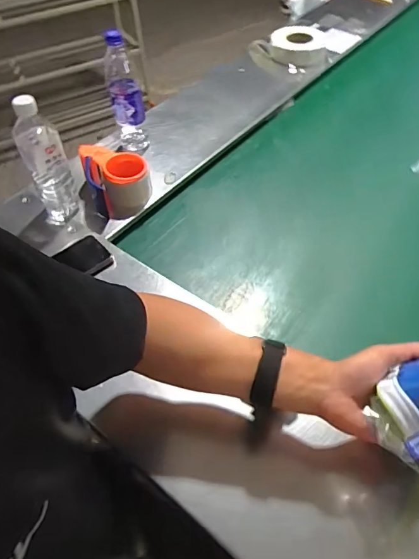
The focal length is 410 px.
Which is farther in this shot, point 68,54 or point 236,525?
point 68,54

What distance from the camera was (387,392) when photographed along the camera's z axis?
41.5 cm

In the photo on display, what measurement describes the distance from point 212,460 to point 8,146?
75.26 inches

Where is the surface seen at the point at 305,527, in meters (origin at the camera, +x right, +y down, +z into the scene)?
(0.106, 0.273, 0.444)

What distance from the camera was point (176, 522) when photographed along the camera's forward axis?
21.05 inches

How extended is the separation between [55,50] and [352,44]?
1.355m

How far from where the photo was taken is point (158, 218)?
79.4cm

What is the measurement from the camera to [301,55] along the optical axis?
3.698 ft

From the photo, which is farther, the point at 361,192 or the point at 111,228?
the point at 361,192

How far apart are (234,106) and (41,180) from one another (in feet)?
1.706

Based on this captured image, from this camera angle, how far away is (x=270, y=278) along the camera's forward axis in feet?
2.340

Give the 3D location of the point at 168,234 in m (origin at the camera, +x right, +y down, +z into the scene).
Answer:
(-0.078, -0.086, 0.775)

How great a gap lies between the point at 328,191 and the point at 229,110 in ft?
1.063

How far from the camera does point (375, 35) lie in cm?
126.1

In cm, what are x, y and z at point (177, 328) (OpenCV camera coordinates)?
(-3.5, 5.4, 45.6)

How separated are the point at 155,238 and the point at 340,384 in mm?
455

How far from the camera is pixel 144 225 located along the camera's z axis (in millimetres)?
780

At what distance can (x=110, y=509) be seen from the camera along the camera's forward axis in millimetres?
554

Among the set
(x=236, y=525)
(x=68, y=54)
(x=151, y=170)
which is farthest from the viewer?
(x=68, y=54)

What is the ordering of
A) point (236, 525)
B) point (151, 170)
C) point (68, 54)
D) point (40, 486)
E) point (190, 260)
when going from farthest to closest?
point (68, 54) > point (151, 170) > point (190, 260) > point (236, 525) > point (40, 486)

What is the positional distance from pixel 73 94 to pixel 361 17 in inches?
54.30

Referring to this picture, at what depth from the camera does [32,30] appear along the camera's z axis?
1811 millimetres

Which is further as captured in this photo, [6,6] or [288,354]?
[6,6]
